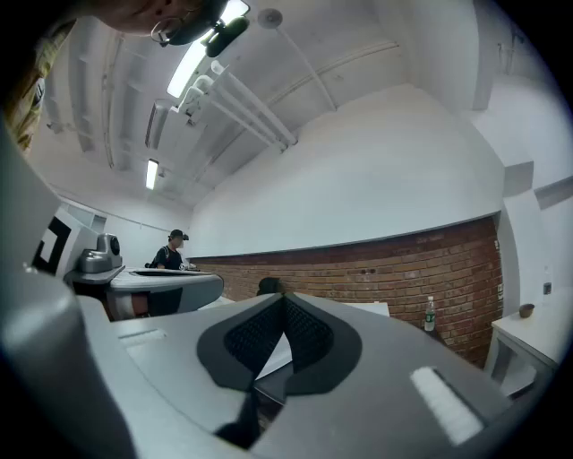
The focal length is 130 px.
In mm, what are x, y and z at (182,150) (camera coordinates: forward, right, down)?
(1554, -1574, -1156)

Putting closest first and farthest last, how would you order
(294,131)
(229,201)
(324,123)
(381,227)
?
(381,227) → (324,123) → (294,131) → (229,201)

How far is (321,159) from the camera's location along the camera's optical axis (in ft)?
4.234

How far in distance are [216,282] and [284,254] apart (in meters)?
1.378

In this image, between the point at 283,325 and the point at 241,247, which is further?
the point at 241,247

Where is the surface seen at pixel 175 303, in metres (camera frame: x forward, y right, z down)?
(0.078, -0.085, 0.059)

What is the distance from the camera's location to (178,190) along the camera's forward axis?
323.9 centimetres

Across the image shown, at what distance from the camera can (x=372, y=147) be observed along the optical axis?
0.977m

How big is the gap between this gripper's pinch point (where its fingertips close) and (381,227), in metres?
0.979

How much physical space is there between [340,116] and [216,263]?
3101 millimetres

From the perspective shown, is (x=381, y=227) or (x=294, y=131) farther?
(x=294, y=131)

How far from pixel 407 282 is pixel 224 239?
2385 millimetres

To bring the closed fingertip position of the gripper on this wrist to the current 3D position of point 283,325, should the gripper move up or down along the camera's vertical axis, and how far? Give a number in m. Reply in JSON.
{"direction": "down", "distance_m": 0.032}

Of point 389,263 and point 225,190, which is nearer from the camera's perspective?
point 389,263

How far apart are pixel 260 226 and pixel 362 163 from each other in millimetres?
1258

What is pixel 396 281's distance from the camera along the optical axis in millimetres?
777

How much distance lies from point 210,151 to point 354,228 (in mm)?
2658

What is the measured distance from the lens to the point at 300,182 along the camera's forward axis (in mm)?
1395

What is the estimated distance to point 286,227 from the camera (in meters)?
1.355

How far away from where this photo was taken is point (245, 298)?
168.1 cm

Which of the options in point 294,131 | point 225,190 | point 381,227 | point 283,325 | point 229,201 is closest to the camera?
point 283,325

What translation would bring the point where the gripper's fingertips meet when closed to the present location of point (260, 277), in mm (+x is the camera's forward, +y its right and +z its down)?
(1507, -333, 577)

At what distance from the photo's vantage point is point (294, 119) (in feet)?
5.191

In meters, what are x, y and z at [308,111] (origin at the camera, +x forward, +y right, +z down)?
(1.454, 0.281, -1.533)

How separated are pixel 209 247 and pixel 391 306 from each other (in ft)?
9.603

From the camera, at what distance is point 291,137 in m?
1.567

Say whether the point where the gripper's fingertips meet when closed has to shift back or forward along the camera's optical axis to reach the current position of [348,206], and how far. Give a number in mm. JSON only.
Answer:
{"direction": "forward", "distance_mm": 907}
